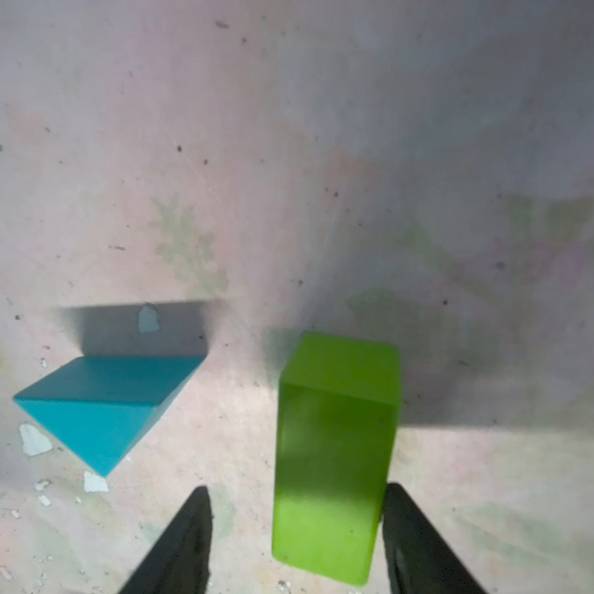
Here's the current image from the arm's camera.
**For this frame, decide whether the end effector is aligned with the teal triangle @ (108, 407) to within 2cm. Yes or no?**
no

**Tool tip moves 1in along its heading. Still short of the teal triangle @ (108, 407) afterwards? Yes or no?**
no

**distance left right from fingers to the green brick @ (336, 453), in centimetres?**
right 1.2cm

